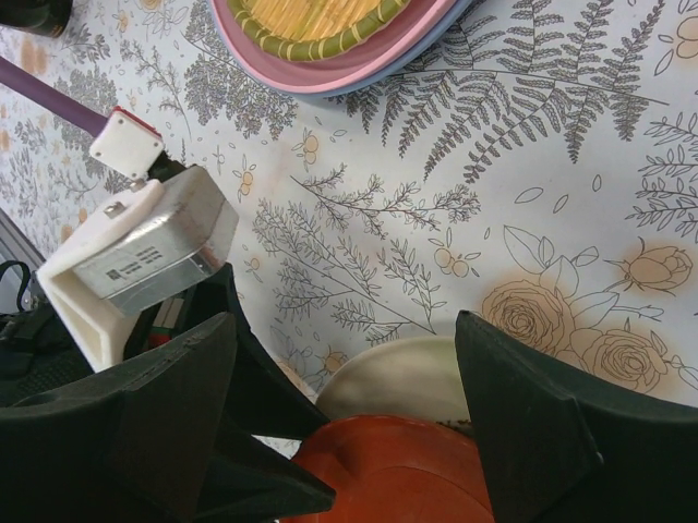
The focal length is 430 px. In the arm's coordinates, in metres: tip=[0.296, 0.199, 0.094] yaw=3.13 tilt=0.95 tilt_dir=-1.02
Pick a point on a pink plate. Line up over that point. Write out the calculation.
Pink plate: pixel (333, 73)
Spot straight below the gripper: (445, 290)
Error right in the image: about -0.041 m
Error up in the image: about 0.102 m
Image right, in the arm's axes = (cos(yaw), sin(yaw)) = (cos(3.13), sin(3.13)) = (-1.000, 0.012)
Image up, in the arm's axes = (-sin(yaw), cos(yaw)) = (-0.012, -1.000)
Move = error right * image right + error up * image up = -0.041 * (-1.000, 0.012) + 0.102 * (-0.012, -1.000) = (0.040, -0.102) m
New position = tip + move = (0.296, 0.199) + (0.040, -0.102) = (0.336, 0.097) m
Distance to move = sqrt(0.040^2 + (-0.102)^2) = 0.110 m
Lined up before the move (within 0.02 m)? 0.110 >= 0.02, so no
